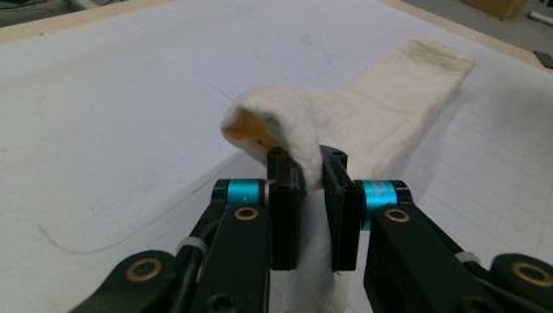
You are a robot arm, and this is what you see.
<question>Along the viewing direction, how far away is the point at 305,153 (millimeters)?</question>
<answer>approx. 95 millimeters</answer>
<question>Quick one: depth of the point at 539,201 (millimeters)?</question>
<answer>approx. 203 millimeters</answer>
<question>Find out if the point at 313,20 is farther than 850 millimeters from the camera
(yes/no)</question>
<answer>no</answer>
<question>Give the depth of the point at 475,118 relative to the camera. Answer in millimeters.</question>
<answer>approx. 260 millimeters</answer>
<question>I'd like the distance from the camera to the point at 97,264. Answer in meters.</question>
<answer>approx. 0.140 meters</answer>
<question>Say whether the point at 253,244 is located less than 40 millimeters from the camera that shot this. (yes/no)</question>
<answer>no</answer>
